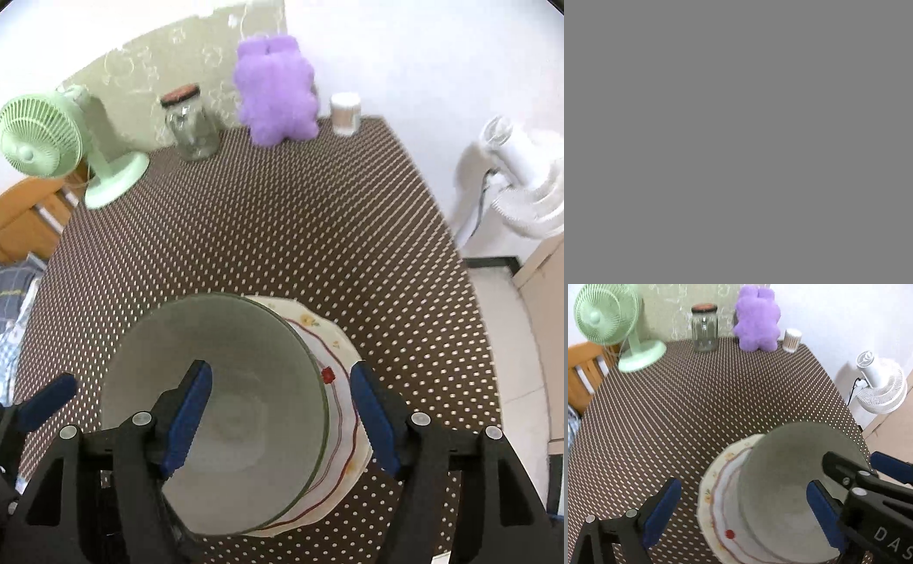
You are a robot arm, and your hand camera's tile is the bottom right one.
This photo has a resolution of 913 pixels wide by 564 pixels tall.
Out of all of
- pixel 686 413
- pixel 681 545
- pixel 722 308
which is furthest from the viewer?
pixel 722 308

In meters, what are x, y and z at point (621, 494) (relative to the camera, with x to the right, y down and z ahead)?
(-0.200, 0.113, 0.202)

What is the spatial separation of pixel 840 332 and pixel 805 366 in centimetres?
31.4

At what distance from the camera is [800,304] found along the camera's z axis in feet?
1.445

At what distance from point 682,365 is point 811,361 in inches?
15.72

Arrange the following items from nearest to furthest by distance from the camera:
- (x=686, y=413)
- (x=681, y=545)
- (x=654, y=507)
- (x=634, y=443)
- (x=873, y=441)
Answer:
1. (x=654, y=507)
2. (x=681, y=545)
3. (x=634, y=443)
4. (x=686, y=413)
5. (x=873, y=441)

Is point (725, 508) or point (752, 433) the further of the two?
point (752, 433)

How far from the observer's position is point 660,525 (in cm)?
7.0

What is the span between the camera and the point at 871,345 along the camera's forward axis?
548mm

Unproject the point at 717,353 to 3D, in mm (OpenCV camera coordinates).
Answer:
(-67, -206, 450)

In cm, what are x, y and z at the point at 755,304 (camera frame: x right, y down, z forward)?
(4.2, -34.5, 38.0)

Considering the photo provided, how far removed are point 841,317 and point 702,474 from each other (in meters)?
0.719

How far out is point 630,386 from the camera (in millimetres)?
353

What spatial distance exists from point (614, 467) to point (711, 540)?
22.0 centimetres

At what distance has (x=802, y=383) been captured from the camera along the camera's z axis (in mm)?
398

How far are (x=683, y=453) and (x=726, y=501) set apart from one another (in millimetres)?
120

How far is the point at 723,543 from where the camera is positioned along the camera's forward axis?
15.0 centimetres

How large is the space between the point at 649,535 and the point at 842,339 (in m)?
0.814

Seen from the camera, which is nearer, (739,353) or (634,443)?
(634,443)

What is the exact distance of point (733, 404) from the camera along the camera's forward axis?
33.3 cm

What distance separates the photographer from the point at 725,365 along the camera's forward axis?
1.363 feet

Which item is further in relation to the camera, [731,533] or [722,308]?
[722,308]

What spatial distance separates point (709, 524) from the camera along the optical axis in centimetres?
16.4
